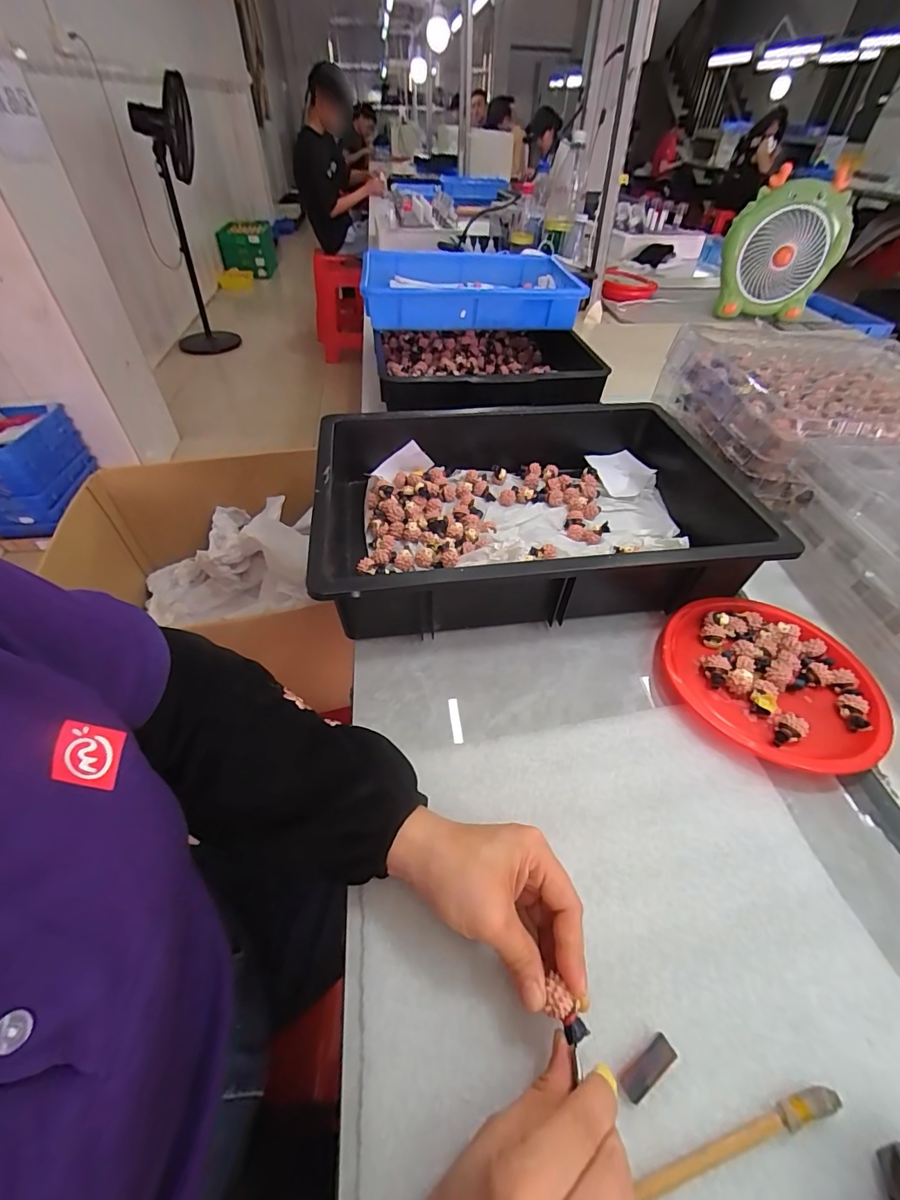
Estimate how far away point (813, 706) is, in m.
0.408
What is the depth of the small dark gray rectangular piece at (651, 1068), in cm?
24.5
